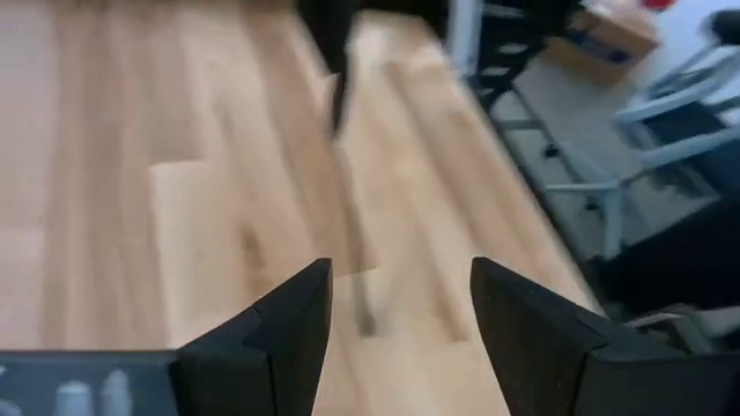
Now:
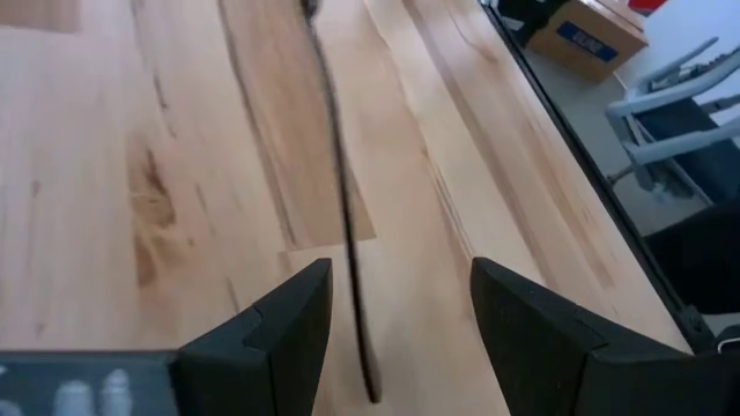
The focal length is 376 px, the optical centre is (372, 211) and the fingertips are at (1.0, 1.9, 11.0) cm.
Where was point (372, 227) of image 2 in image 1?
[375, 260]
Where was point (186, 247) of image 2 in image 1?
[270, 283]
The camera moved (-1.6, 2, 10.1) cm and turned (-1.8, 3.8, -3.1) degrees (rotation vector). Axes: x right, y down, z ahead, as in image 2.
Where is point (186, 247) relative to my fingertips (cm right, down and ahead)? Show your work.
Match in image 1: (270, 283)
Lens distortion: small
Without the rotation = (270, 283) rotated by (1.8, -3.8, 3.1) degrees = (240, 266)
Parallax in x = 240 - 186 = 54 px
Pixels from centre = 240 - 372 = -132 px
Depth = (focal length × move right - pixels from centre × move ahead) / parallax = (376 × (-1.6) - (-132) × 10.1) / 54 = (-601.6 - (-1333.2)) / 54 = 731.6 / 54 = 13.5 cm
Right of the camera = (x - centre x) × depth / focal length = (186 - 372) × 13.5 / 376 = -6.7 cm
Down from the camera = (y - centre y) × depth / focal length = (247 - 211) × 13.5 / 376 = 1.3 cm
From the fingertips = (right, down, depth) - fingertips = (-6.7, 1.3, 13.5) - (1.0, 1.9, 11.0) = (-7.7, -0.6, 2.5) cm
Would closing now pinch that exact spot? no
